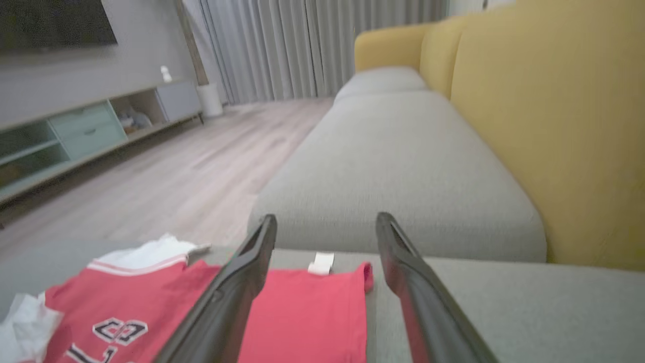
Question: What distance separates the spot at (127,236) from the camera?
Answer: 42.3 inches

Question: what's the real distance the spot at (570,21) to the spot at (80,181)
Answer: 101.6 inches

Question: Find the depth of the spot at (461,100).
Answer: 39.2 inches

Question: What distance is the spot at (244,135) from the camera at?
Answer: 86.4 inches

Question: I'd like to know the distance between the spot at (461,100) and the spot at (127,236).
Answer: 60.3 inches

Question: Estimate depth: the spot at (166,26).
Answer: 103.7 inches

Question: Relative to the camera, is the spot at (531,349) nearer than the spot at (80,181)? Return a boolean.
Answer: true

